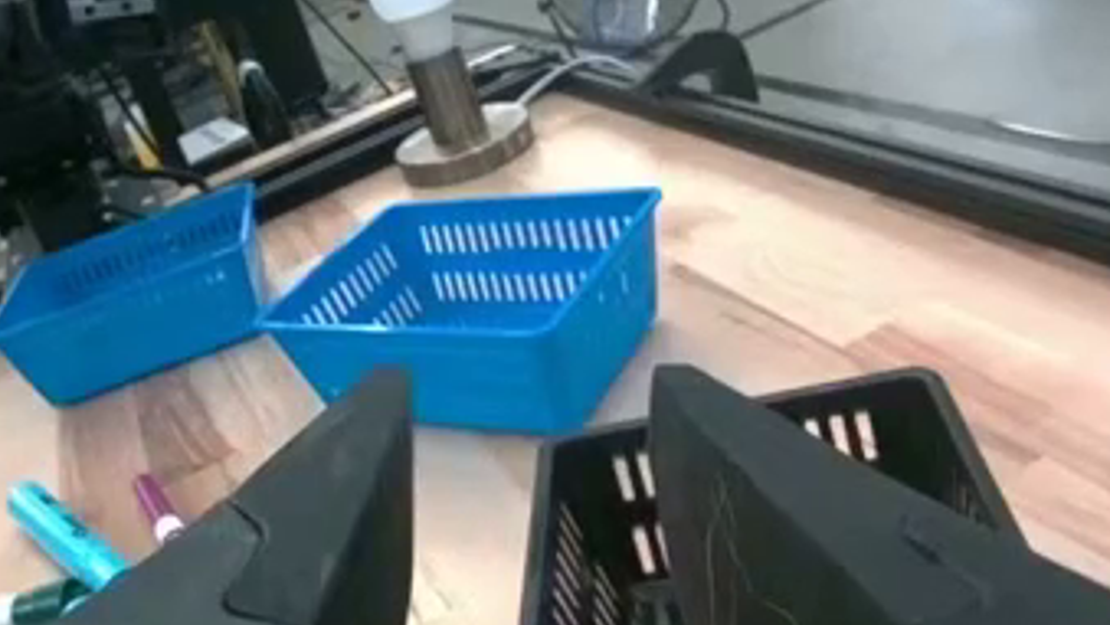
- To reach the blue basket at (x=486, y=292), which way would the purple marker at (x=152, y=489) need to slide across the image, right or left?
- Right
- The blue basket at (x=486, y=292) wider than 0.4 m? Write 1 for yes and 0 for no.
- 0
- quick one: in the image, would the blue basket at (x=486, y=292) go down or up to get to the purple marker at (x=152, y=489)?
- Down
